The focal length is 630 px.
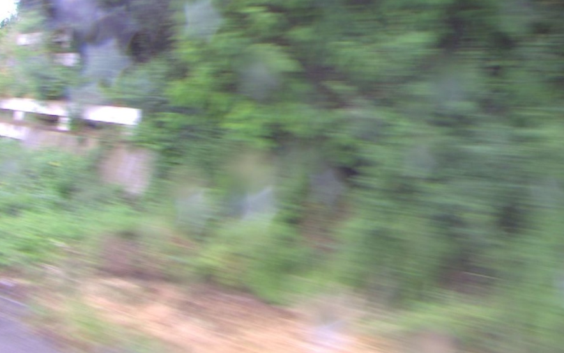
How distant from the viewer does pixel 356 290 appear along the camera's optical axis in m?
6.01

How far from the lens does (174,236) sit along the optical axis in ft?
23.6

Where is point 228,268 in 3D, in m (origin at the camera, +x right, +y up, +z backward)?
(-0.52, -0.90, -6.55)

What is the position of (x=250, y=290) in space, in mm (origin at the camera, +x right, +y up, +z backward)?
(-296, -1098, -6375)

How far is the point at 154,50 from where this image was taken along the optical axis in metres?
14.4

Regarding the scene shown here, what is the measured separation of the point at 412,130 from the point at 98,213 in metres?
4.62

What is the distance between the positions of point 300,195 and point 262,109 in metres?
1.14

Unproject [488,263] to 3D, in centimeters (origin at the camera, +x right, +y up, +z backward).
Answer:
(183, -74, -535)

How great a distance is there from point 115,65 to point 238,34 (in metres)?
5.73

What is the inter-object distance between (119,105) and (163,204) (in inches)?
129

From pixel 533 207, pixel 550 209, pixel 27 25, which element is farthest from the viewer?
pixel 27 25

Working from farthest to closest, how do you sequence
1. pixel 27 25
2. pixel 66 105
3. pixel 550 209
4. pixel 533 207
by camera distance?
pixel 27 25
pixel 66 105
pixel 533 207
pixel 550 209

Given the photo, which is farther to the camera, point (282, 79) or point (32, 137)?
point (32, 137)

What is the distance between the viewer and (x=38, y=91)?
44.6 ft

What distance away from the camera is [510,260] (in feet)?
17.3

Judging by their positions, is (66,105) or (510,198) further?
(66,105)

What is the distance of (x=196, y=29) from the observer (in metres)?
7.55

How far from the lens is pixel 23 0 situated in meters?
14.7

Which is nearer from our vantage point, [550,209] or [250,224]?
[550,209]

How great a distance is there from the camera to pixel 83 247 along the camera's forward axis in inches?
299

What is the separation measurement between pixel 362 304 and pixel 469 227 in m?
1.27

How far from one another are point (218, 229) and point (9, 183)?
558 centimetres

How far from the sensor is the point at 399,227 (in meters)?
5.99
